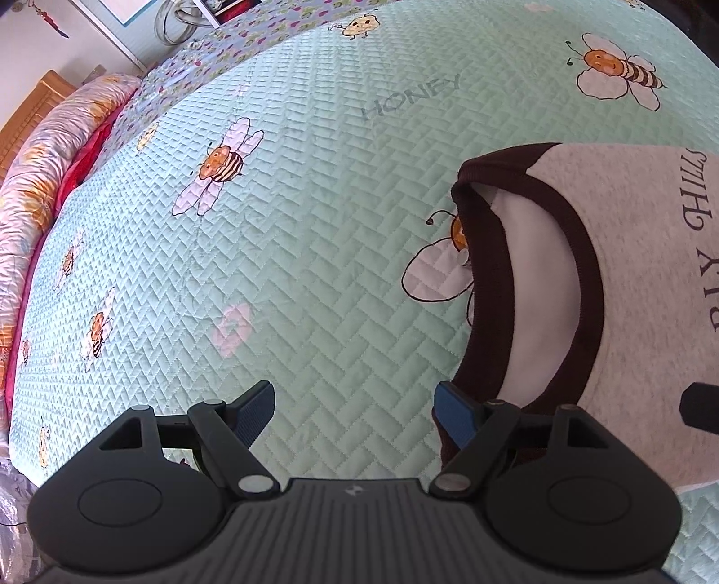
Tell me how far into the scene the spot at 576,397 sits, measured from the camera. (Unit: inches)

About 5.9 in.

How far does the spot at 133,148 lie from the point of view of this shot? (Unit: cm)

About 67.9 cm.

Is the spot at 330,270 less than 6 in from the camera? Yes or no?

No.

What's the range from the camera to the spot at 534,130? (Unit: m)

About 0.268 m.

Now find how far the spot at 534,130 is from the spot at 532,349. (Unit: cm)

About 23.0 cm.

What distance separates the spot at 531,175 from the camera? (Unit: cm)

About 20.8 cm.

